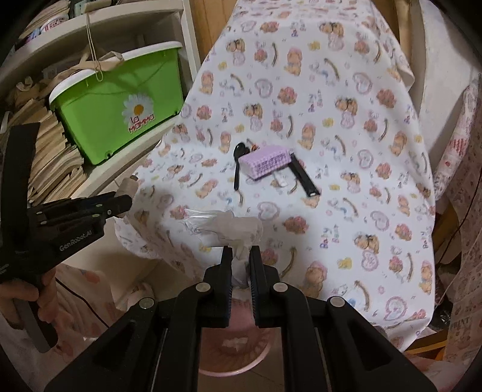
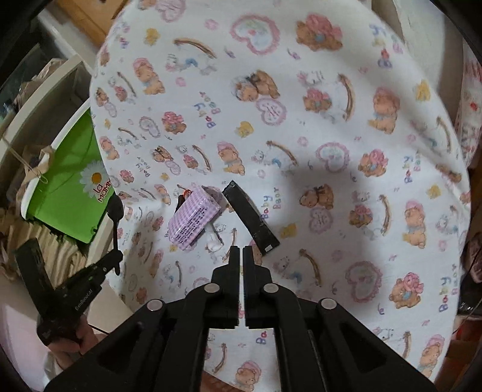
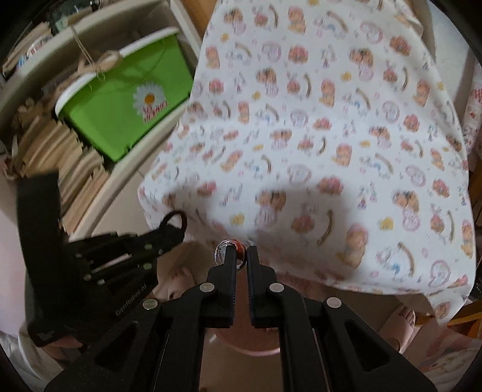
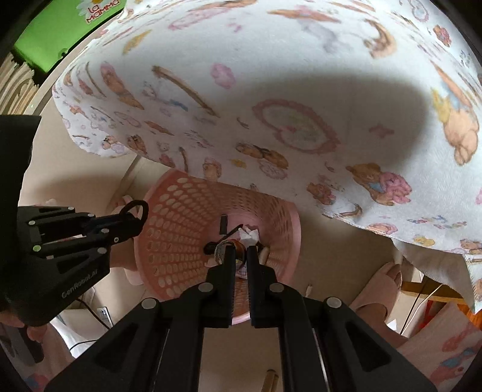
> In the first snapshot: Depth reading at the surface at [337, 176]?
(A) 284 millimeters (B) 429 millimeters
(A) 284 millimeters
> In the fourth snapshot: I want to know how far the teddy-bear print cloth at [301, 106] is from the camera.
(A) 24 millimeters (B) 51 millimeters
(B) 51 millimeters
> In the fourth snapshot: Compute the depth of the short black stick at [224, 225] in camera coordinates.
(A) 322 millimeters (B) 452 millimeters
(B) 452 millimeters
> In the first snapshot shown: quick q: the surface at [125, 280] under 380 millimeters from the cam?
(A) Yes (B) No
(B) No
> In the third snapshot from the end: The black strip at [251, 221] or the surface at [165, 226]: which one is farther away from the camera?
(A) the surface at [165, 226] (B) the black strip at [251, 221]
(A) the surface at [165, 226]
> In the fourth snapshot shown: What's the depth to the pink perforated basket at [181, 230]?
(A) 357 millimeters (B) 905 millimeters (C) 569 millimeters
(A) 357 millimeters
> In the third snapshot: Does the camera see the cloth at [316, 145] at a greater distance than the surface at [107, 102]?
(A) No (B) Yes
(A) No
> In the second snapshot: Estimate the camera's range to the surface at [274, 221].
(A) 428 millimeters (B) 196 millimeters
(B) 196 millimeters
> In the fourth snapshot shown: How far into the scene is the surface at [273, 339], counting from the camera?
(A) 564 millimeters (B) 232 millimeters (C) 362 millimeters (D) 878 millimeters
(C) 362 millimeters
